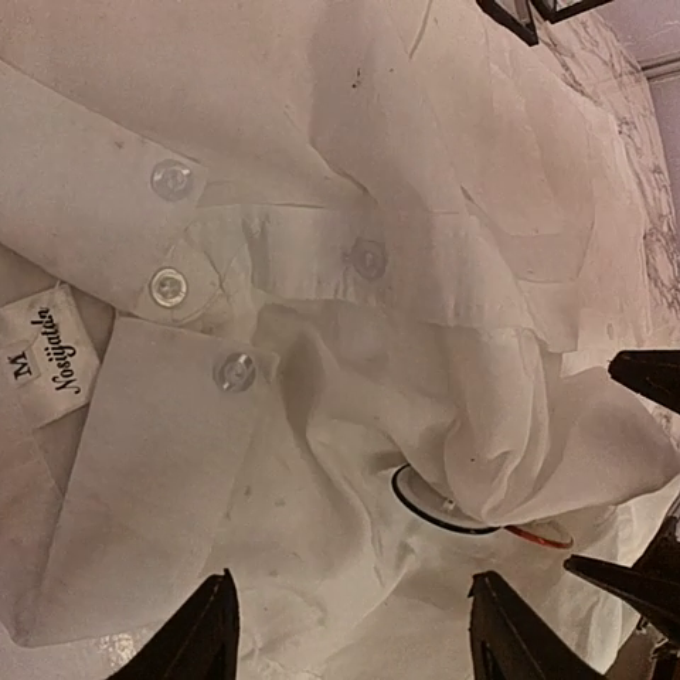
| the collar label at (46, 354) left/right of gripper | Left |
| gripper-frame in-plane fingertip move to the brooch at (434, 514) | Right 1.1 inches, then down 1.1 inches |
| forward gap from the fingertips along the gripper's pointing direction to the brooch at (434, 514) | 2.1 inches |
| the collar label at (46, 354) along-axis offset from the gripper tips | 1.5 inches |
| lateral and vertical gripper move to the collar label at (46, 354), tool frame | Left 3.3 inches, then up 1.5 inches |
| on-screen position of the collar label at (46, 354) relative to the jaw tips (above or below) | Above |
